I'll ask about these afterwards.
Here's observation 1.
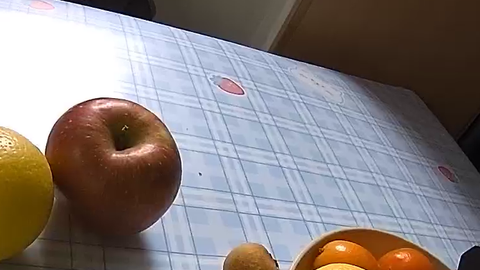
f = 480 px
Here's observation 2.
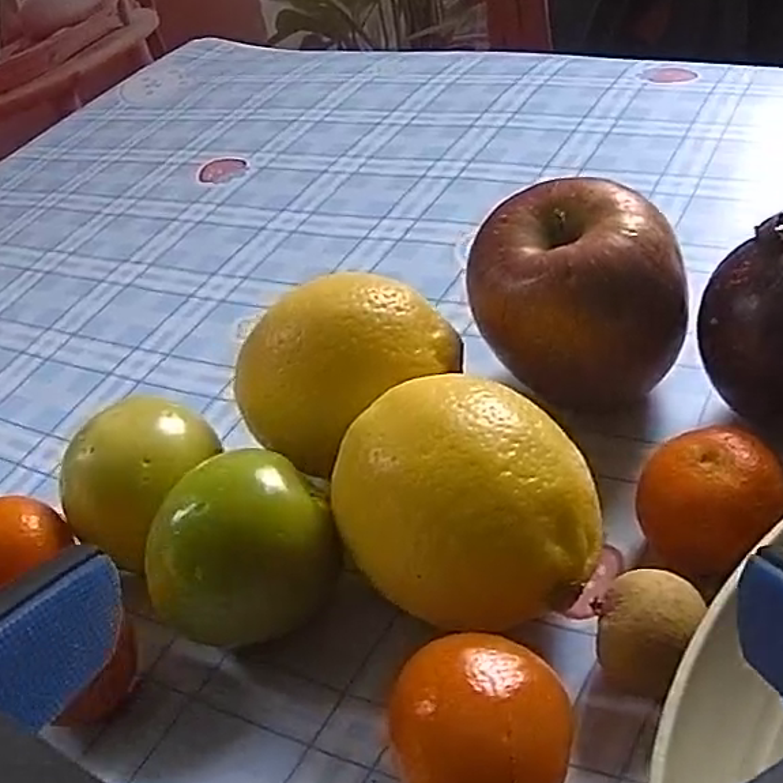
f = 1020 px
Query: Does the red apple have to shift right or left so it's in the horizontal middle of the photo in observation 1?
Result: Right.
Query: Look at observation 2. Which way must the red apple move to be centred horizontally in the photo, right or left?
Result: Left.
